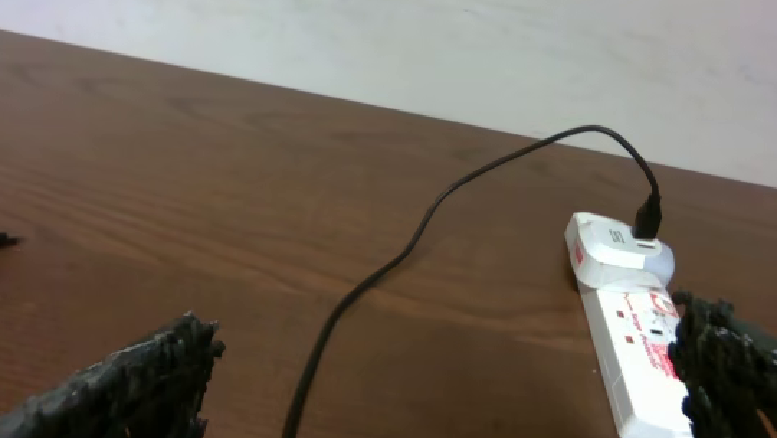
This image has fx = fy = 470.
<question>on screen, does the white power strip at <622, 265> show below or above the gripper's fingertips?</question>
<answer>Above.</answer>
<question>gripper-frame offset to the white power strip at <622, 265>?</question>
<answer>Right by 13.3 cm, down by 11.7 cm and forward by 20.2 cm.</answer>
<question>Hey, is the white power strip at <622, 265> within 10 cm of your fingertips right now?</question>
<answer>No.</answer>
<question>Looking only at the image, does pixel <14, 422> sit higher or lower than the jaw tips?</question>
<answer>Lower.</answer>
